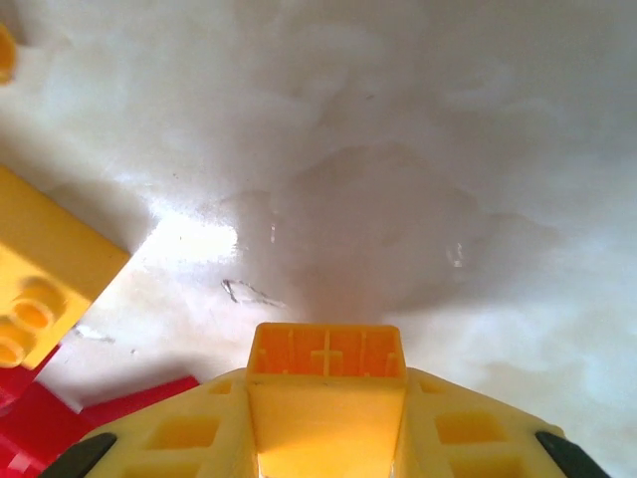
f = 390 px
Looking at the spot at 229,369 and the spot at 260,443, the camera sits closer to the spot at 260,443.
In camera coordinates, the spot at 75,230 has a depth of 0.094 meters.
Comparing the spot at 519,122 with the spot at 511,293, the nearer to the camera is the spot at 519,122.
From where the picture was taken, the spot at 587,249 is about 0.094 meters away.
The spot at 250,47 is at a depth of 0.075 meters.
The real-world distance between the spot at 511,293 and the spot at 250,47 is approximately 0.086 meters.
